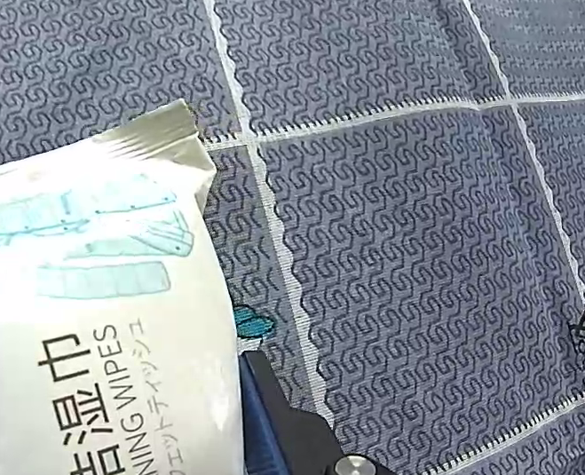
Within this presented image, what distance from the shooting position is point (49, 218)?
3.53 inches

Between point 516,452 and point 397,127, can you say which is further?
point 397,127

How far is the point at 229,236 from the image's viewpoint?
14.4 cm

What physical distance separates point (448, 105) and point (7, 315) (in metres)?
0.15

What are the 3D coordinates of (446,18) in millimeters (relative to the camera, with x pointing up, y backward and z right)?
(81, -194, 64)

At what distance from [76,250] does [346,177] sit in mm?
91

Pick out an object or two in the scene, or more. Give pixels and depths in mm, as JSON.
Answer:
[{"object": "quilt", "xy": [400, 43], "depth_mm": 182}]

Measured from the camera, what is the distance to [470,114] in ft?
0.59

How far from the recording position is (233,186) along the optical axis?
148 mm

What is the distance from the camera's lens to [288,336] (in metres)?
0.14

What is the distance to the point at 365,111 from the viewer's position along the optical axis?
0.555 feet

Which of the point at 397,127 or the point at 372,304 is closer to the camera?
the point at 372,304

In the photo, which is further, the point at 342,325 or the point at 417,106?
the point at 417,106

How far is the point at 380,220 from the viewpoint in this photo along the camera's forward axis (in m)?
0.16

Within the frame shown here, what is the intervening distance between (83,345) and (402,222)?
0.10 metres

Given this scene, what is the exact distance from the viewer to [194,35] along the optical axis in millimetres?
162

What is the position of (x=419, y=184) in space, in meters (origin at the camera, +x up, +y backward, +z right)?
(0.016, -0.167, 0.040)
